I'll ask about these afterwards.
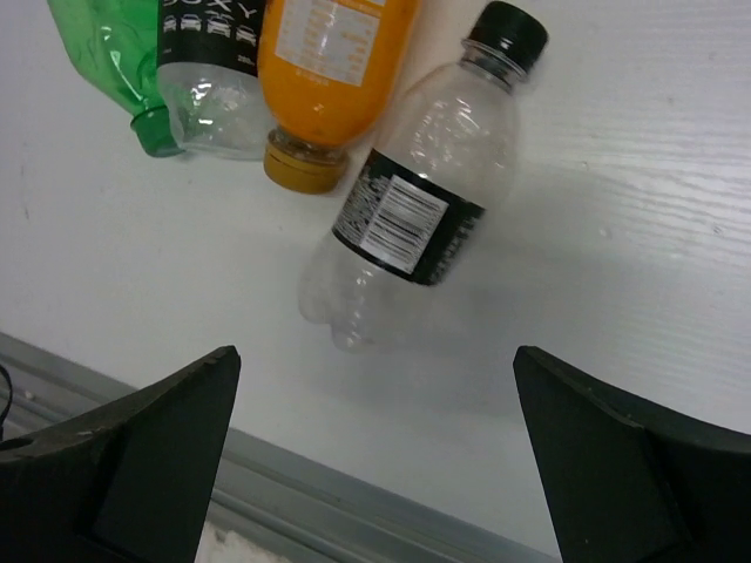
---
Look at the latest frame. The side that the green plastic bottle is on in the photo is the left.
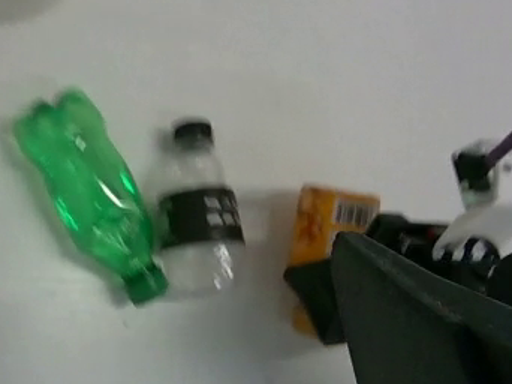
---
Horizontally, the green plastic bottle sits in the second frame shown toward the left.
